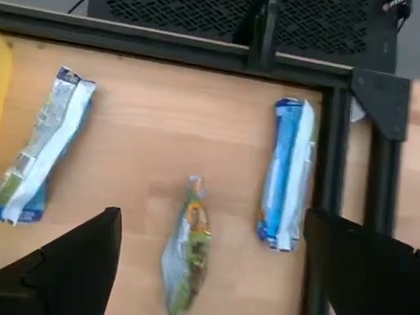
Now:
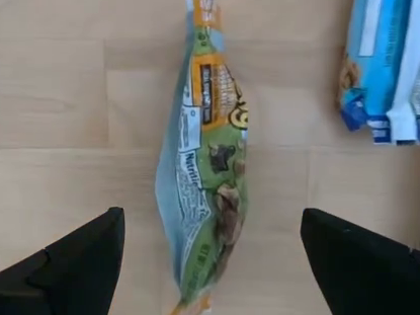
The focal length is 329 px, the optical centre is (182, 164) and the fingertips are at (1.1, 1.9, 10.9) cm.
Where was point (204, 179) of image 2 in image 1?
[188, 256]
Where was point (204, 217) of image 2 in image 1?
[186, 275]
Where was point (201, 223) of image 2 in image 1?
[183, 278]
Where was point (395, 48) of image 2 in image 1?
[280, 206]
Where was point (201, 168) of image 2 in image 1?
[187, 250]
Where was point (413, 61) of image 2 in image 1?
[288, 213]
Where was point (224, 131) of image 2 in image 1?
[199, 235]
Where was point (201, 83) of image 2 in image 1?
[192, 214]
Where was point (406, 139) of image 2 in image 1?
[284, 248]
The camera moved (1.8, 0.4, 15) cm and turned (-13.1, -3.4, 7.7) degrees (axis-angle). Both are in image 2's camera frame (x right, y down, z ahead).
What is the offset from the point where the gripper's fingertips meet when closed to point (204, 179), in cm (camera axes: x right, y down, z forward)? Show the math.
Match in image 1: (188, 256)
Lens distortion: small
Corrected for the turn = (188, 256) rotated by (13.1, 3.4, -7.7) degrees = (214, 176)
Disparity in x = 214 - 204 = 10 px
Pixels from centre = 214 - 182 = 32 px
Depth = (focal length × move right - pixels from centre × move ahead) / disparity = (329 × 1.8 - 32 × 15) / 10 = (592.2 - 480) / 10 = 112.2 / 10 = 11.2 cm
Right of the camera = (x - centre x) × depth / focal length = (204 - 182) × 11.2 / 329 = 0.7 cm
Down from the camera = (y - centre y) × depth / focal length = (179 - 164) × 11.2 / 329 = 0.5 cm
Offset = (right, down, depth) - fingertips = (0.7, 0.5, 11.2) - (1.1, 1.9, 10.9) = (-0.4, -1.4, 0.3) cm
If I closed now, would that point be between the fingertips? maybe
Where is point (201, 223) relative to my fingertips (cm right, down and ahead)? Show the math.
Match in image 1: (183, 278)
Lens distortion: small, but the parallax is too slight for a reliable depth
Depth ≈ 11.8 cm
Right of the camera = (x - centre x) × depth / focal length = (201 - 182) × 11.8 / 329 = 0.7 cm
Down from the camera = (y - centre y) × depth / focal length = (223 - 164) × 11.8 / 329 = 2.1 cm
Offset = (right, down, depth) - fingertips = (0.7, 2.1, 11.8) - (1.1, 1.9, 10.9) = (-0.4, 0.2, 0.9) cm
If I closed now, would that point be between the fingertips? maybe
